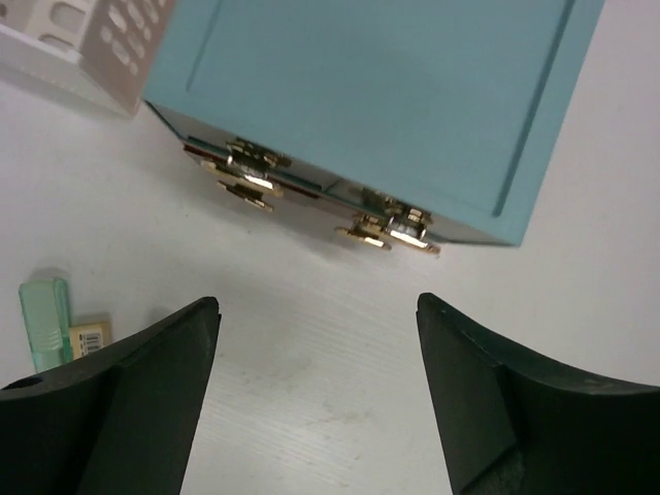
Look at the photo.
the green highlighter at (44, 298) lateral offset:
18.4 centimeters left.
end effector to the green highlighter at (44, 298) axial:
6.6 centimeters.
